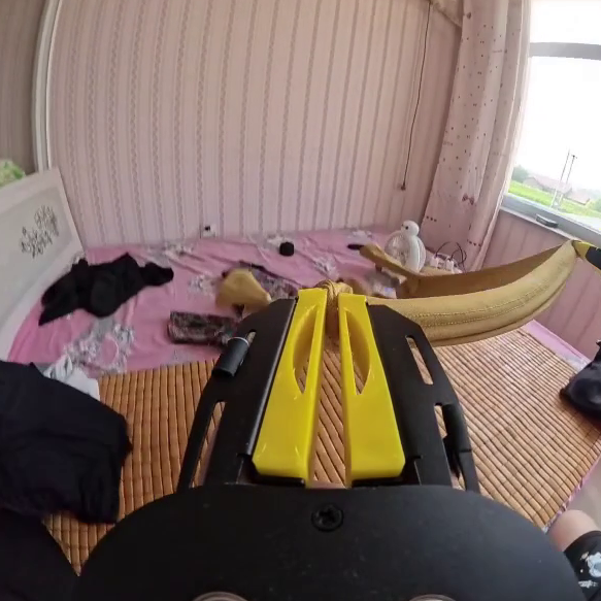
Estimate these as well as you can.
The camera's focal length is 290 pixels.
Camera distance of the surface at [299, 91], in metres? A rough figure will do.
1.5 m
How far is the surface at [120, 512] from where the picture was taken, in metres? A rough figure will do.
0.4 m
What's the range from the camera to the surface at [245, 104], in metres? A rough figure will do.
1.5 m
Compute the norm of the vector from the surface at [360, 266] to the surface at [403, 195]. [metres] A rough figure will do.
1.0 m
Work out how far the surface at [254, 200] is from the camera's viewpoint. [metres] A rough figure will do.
1.8 m
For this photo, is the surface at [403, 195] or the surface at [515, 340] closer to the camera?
The surface at [515, 340]
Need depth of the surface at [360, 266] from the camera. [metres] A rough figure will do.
1.6 m
